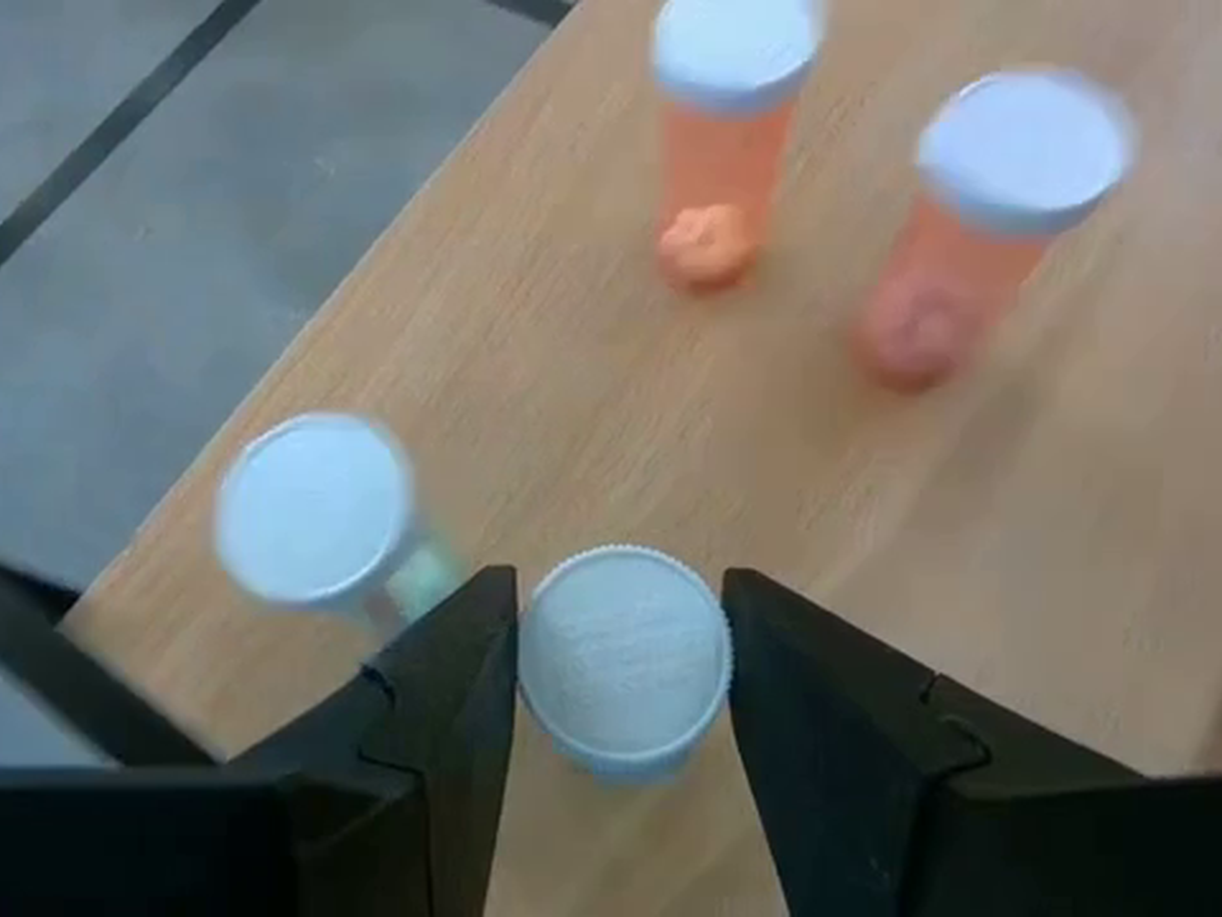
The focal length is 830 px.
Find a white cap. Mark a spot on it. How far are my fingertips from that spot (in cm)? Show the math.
Where the fingertips would meet: pixel (635, 610), depth ≈ 11.0 cm
White cap: pixel (1024, 156), depth ≈ 11.9 cm
Forward = object depth - fingertip depth = 11.9 - 11.0 = 0.9 cm
Right of the fingertips ≈ 5.8 cm
Down from the fingertips ≈ -6.4 cm
Straight-line distance = √(forward² + right² + down²) = √(0.9² + 5.8² + (-6.4)²) = 8.7 cm
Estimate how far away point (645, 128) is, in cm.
20.1
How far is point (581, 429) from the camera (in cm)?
17.5
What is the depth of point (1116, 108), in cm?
19.1
